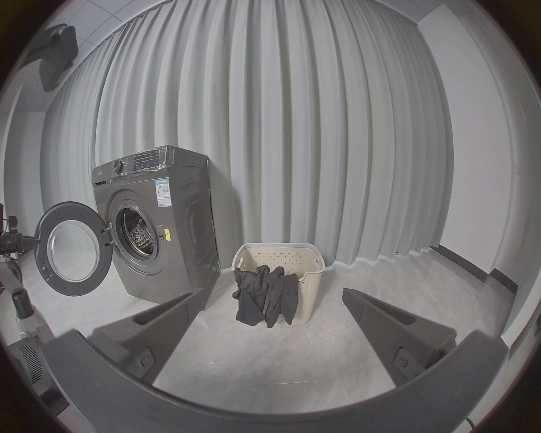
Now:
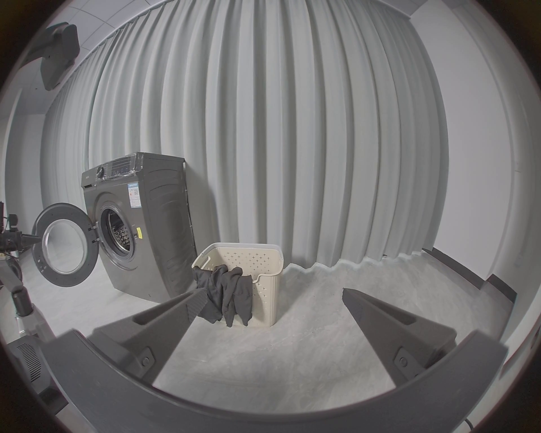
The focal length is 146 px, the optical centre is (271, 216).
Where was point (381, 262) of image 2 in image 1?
[394, 259]
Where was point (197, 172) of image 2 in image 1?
[222, 171]
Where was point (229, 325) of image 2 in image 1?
[270, 325]
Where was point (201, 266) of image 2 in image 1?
[239, 268]
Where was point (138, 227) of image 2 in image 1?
[166, 228]
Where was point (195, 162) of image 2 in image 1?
[219, 160]
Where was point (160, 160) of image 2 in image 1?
[188, 156]
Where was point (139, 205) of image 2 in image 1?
[168, 204]
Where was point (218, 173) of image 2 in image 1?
[244, 172]
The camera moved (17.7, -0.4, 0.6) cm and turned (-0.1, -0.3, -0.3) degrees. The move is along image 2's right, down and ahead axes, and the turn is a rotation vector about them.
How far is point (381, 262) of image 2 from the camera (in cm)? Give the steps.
In image 1: (394, 259)
Lens distortion: too large to triangulate
Depth by eye ≈ 107.9 cm
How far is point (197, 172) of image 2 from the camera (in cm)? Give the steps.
In image 1: (222, 171)
Lens distortion: too large to triangulate
Depth by eye ≈ 89.7 cm
